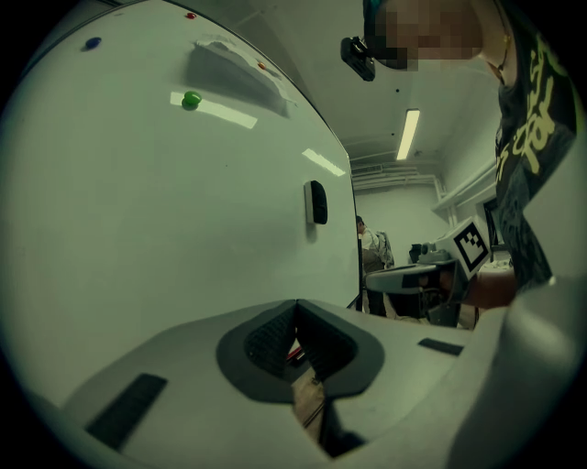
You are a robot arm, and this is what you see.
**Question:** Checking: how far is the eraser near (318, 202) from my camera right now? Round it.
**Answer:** 33 cm.

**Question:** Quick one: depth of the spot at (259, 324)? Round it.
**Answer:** 7 cm.

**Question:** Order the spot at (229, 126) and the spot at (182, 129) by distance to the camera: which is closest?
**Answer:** The spot at (182, 129).

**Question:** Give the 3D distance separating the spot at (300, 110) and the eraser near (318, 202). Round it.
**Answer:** 38 cm.

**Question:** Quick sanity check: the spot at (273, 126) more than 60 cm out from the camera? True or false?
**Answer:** False.

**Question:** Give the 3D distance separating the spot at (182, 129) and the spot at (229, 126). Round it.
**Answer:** 8 cm.

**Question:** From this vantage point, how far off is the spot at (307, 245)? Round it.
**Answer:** 34 cm.

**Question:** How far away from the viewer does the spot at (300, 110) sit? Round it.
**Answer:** 40 cm.

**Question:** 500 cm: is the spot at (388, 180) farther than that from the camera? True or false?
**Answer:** False.

